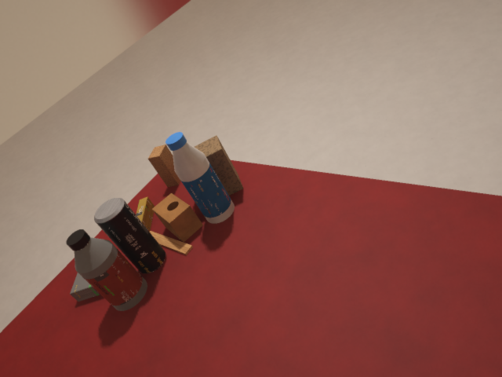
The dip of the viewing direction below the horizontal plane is 36 degrees.
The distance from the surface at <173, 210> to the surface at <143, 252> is 9 centimeters.
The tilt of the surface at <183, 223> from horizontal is 90 degrees.
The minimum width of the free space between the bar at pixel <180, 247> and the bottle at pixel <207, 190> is 5 centimeters.
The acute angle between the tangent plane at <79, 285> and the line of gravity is 89 degrees.
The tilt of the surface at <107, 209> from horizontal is 0 degrees.
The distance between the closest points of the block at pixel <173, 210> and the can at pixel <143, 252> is 3 centimeters.
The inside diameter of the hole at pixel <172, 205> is 2 centimeters.
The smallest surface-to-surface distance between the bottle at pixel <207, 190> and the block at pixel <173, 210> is 1 centimeter.
